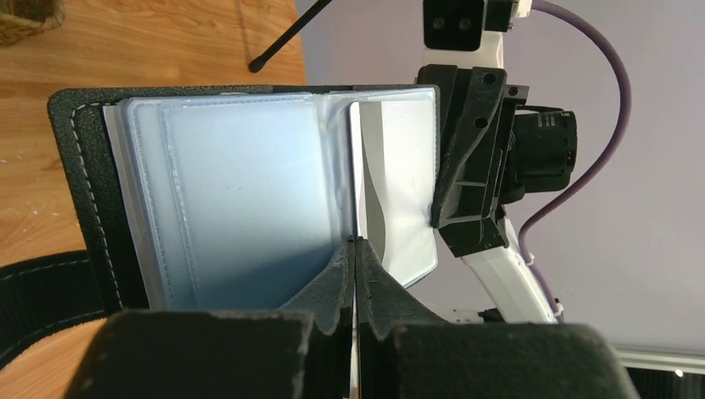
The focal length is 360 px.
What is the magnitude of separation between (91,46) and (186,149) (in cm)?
35.7

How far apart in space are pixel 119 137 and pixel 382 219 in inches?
3.94

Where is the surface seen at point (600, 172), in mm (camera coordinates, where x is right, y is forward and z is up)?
(441, 649, 56)

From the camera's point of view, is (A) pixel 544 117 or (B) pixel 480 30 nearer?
(B) pixel 480 30

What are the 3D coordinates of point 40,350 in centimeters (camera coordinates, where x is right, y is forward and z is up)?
(-26.5, 29.5, -12.3)

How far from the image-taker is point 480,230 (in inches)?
13.77

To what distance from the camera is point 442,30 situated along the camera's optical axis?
0.25 meters

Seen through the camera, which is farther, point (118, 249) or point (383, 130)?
point (383, 130)

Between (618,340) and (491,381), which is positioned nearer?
(491,381)

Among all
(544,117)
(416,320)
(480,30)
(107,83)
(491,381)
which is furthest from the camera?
(107,83)

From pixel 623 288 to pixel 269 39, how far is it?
2.646 feet

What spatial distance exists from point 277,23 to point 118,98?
650 mm

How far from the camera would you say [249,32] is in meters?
0.58

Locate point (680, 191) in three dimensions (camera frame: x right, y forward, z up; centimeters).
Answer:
(55.9, 61.8, 2.0)

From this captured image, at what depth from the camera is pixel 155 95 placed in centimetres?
9.1

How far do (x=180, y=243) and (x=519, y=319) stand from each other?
0.43 metres

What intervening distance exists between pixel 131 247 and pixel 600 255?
79.2 centimetres

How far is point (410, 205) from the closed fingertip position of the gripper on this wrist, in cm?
3.7

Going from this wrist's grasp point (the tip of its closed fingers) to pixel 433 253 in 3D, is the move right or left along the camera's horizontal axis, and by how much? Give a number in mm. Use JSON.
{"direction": "right", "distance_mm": 41}

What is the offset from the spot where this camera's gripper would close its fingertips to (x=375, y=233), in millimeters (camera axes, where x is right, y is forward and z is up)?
(8, 5, 4)

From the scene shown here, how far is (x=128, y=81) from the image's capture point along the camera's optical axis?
14.97 inches

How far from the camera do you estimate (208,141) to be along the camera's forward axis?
0.325ft

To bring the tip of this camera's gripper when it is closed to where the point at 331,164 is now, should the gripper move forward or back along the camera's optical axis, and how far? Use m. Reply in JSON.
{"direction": "back", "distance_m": 0.019}

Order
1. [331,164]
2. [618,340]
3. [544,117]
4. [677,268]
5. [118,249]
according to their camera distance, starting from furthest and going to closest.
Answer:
[618,340], [677,268], [544,117], [331,164], [118,249]

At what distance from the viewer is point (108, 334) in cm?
3.4

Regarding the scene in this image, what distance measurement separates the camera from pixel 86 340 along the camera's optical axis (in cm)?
32.9

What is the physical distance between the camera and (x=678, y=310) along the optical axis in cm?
66.3
